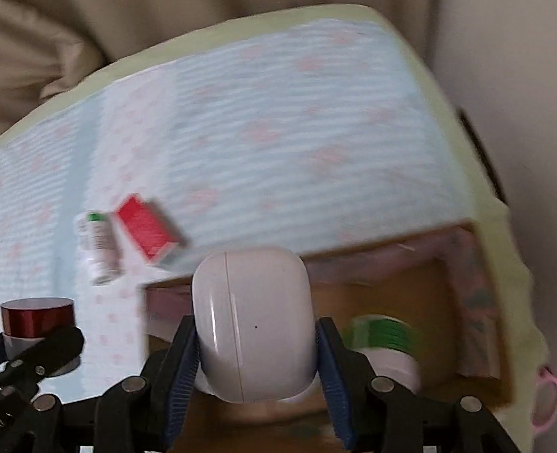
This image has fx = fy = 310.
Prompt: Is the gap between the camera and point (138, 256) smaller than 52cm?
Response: yes

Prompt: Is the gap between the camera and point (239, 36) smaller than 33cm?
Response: no

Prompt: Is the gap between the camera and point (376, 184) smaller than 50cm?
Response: yes

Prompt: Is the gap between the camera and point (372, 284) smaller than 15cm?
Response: no

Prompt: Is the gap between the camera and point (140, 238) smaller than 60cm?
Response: yes

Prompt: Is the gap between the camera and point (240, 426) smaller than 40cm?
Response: yes

